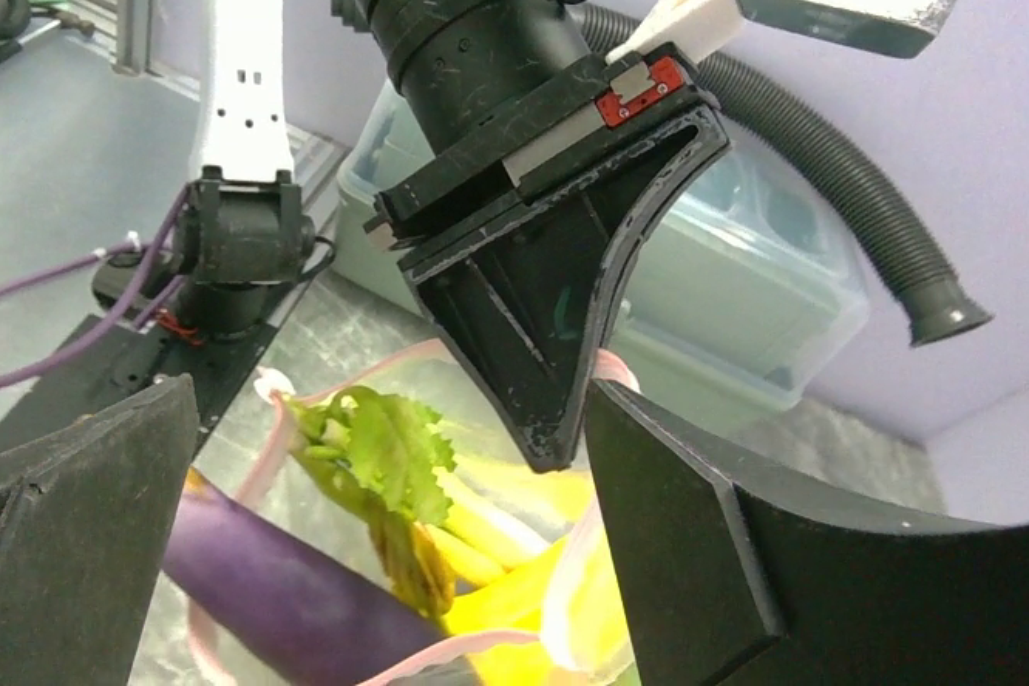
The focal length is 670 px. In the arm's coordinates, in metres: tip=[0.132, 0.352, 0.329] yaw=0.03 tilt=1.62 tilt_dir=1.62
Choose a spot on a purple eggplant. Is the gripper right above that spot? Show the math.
Purple eggplant: at (306, 612)
Going straight down, the gripper lands at: (300, 556)
Offset right in the image ~ 0.005 m
Offset up in the image ~ -0.015 m
Image right, in the arm's axes = (cos(yaw), sin(yaw)) = (cos(0.03), sin(0.03)) = (1.000, 0.030)
Image up, in the arm's axes = (-sin(yaw), cos(yaw)) = (-0.030, 1.000)
Move = offset right * image right + offset up * image up = 0.005 * (1.000, 0.030) + (-0.015) * (-0.030, 1.000) = (0.005, -0.015) m
Goal = tip + move = (0.132, 0.352) + (0.005, -0.015) = (0.137, 0.337) m
Distance to move = sqrt(0.005**2 + (-0.015)**2) = 0.016 m
Lined up (within 0.02 m)? 0.016 < 0.02, so yes
